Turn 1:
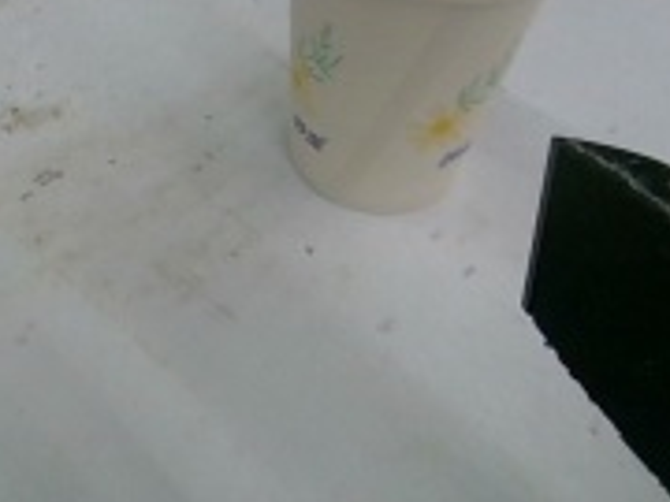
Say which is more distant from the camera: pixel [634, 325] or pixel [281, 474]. pixel [281, 474]
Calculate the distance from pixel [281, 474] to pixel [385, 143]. about 0.09 meters
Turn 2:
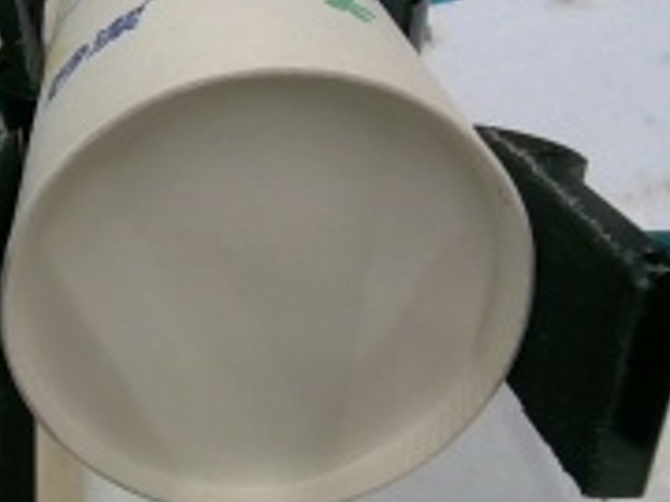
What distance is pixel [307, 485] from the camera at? about 0.09 meters
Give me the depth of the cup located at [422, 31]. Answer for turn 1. about 0.19 meters
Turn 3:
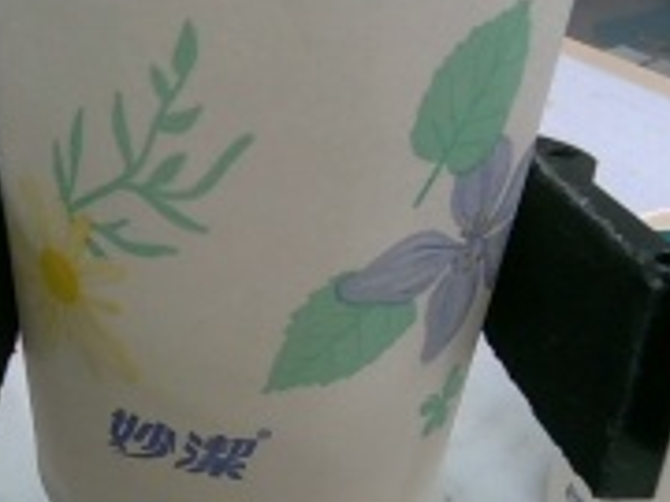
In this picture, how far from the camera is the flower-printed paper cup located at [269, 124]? about 0.06 meters
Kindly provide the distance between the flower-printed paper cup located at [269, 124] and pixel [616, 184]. about 0.35 meters
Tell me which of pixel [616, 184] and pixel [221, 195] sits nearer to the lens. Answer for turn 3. pixel [221, 195]
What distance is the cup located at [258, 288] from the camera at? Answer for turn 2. about 0.08 meters
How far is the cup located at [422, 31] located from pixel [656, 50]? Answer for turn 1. about 0.17 meters
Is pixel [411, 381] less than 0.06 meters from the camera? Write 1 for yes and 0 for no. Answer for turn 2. 0
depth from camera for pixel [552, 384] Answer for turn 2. about 0.09 meters
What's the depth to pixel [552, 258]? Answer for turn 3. about 0.09 meters
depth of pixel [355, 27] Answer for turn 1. about 0.20 meters
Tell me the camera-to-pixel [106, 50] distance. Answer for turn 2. about 0.08 meters
